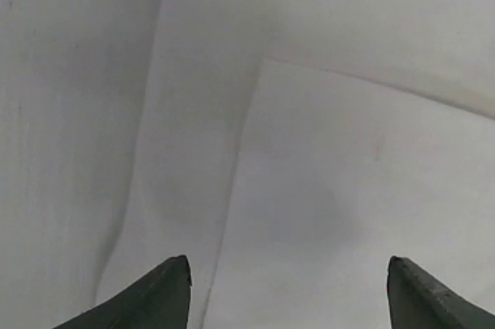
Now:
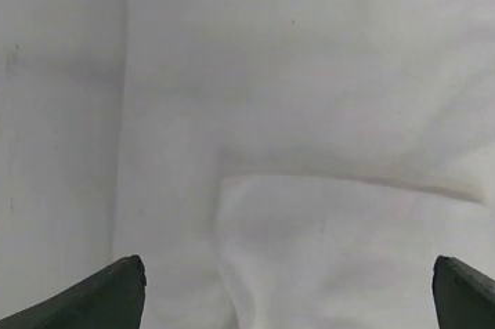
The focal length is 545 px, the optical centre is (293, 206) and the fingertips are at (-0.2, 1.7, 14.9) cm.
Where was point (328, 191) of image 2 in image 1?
[375, 104]
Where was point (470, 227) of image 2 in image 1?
out of view
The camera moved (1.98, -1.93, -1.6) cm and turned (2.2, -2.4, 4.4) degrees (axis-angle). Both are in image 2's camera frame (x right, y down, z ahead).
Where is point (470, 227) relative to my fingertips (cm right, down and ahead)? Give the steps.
Same point in image 1: out of view, so can't triangulate
Estimated depth ~ 20.6 cm
Right of the camera = (x - centre x) * depth / focal length = (470 - 293) * 20.6 / 545 = 6.7 cm
Down from the camera = (y - centre y) * depth / focal length = (227 - 206) * 20.6 / 545 = 0.8 cm
From the fingertips = (right, down, depth) - fingertips = (6.7, 0.8, 20.6) - (-0.2, 1.7, 14.9) = (6.9, -0.9, 5.7) cm
Between the fingers? no
